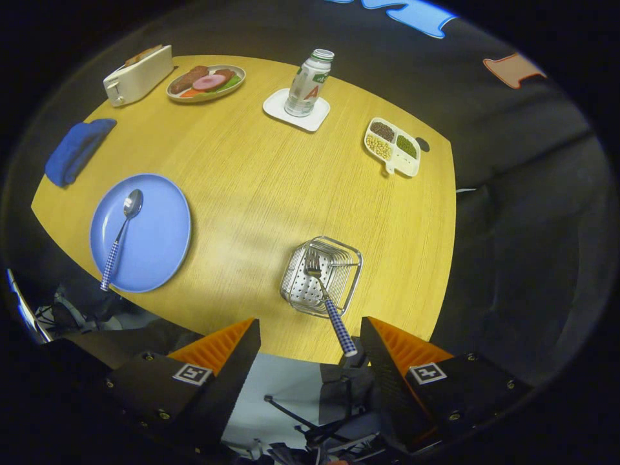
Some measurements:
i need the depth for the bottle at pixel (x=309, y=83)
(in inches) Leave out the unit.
11.0

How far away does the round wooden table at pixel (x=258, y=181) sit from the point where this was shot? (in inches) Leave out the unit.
13.1

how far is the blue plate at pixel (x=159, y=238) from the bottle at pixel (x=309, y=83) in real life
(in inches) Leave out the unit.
14.9

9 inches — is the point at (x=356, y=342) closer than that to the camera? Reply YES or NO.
NO

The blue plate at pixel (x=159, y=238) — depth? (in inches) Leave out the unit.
10.3

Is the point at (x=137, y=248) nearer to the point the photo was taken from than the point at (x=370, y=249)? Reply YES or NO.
YES

